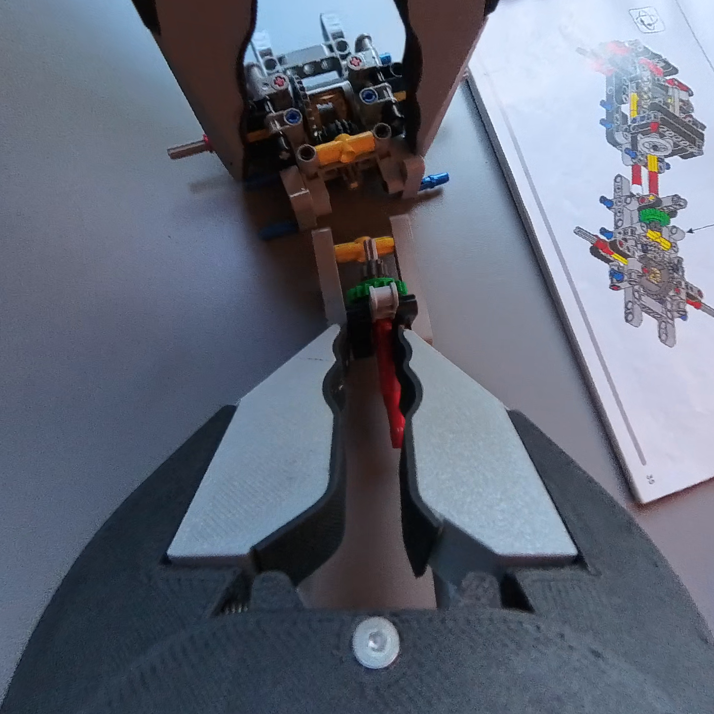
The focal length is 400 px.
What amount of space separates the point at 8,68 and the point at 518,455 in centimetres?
26.7

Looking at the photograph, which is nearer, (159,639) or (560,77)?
(159,639)

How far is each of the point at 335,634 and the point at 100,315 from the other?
16.6 cm

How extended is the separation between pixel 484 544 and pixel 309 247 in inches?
5.73

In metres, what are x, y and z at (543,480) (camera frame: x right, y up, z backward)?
(0.036, -0.024, -0.075)

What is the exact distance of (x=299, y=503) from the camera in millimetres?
71

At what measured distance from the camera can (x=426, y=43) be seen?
0.126m

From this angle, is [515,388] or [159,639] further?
[515,388]

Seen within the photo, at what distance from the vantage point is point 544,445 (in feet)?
0.271

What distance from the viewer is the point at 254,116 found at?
164 millimetres

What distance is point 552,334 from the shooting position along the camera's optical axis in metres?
0.173

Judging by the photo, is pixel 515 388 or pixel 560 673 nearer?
pixel 560 673

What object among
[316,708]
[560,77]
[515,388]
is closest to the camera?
[316,708]

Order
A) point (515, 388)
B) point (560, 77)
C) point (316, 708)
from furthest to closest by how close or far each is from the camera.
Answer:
1. point (560, 77)
2. point (515, 388)
3. point (316, 708)

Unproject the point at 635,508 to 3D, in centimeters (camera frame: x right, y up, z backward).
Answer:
(11.7, -6.4, -15.8)

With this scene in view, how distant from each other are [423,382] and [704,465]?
148 mm

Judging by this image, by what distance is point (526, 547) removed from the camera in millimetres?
63

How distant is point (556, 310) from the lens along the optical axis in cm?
17.6

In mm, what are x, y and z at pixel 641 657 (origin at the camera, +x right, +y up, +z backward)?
(37, -39, -49)

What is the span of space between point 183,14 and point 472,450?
135mm

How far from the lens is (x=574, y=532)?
0.065 m

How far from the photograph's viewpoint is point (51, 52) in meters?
0.195

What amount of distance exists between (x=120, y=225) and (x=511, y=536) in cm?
19.1
